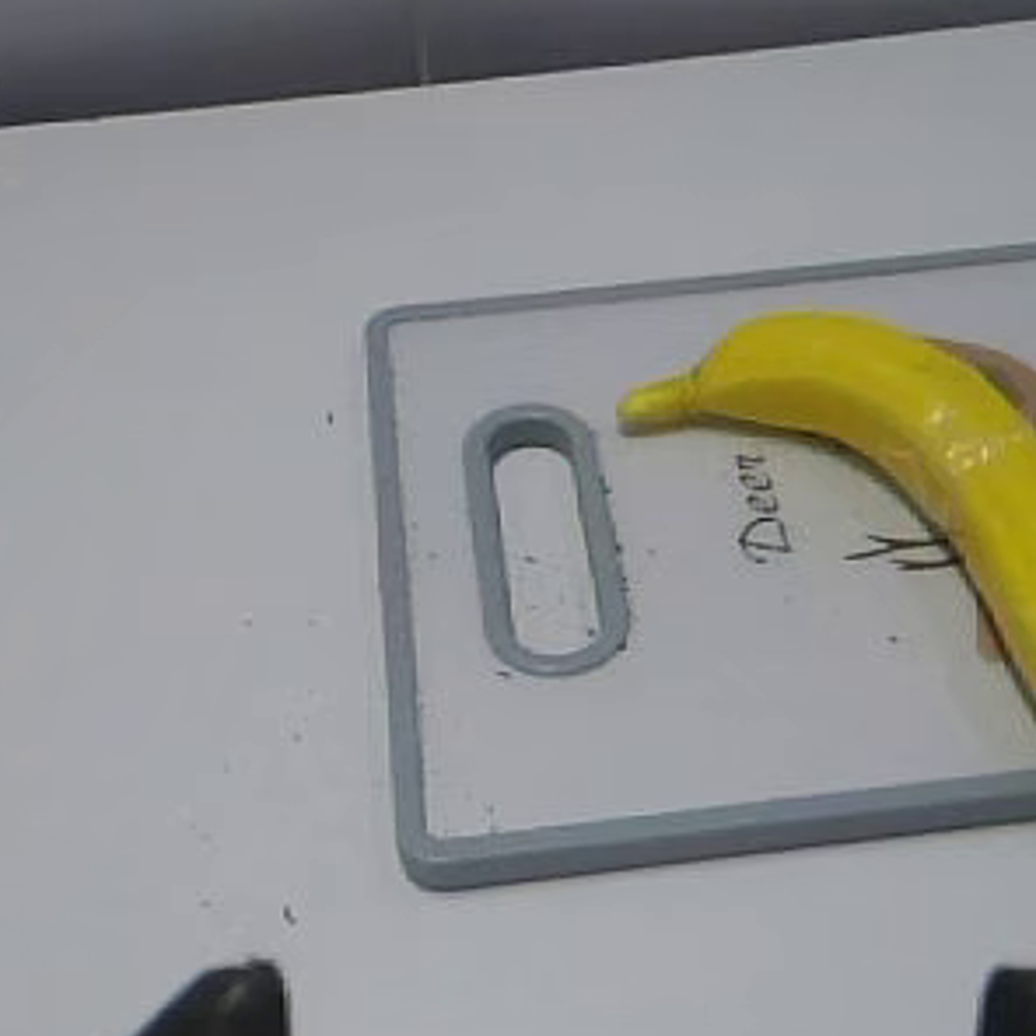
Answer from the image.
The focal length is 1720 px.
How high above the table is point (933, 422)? 35 millimeters.
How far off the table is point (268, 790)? 0 millimeters.
